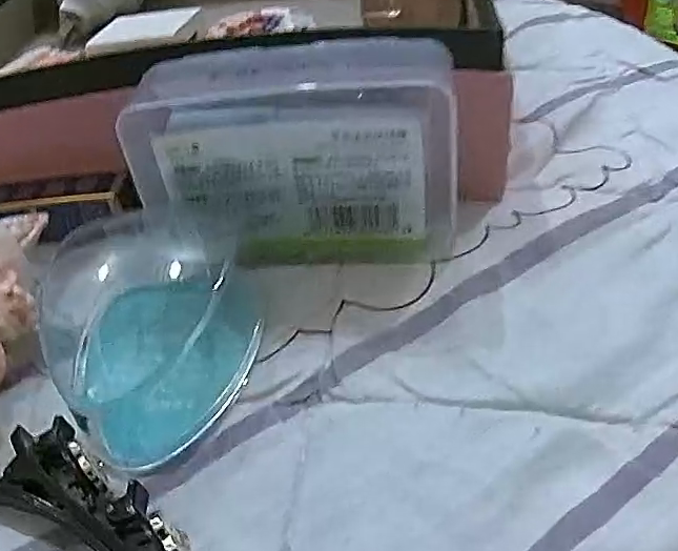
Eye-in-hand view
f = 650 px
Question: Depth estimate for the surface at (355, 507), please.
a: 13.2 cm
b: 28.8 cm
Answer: a: 13.2 cm

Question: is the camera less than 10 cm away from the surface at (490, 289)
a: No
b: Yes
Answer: a: No

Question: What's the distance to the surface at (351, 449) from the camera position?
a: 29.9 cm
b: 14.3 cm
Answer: b: 14.3 cm

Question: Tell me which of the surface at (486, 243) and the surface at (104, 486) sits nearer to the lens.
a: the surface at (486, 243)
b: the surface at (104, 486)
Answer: b: the surface at (104, 486)

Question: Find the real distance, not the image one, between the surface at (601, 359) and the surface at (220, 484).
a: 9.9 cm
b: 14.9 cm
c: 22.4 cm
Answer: a: 9.9 cm

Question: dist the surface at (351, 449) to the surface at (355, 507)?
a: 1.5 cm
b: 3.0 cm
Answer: a: 1.5 cm

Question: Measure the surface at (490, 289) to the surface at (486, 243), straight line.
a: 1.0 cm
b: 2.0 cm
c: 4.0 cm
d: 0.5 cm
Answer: b: 2.0 cm

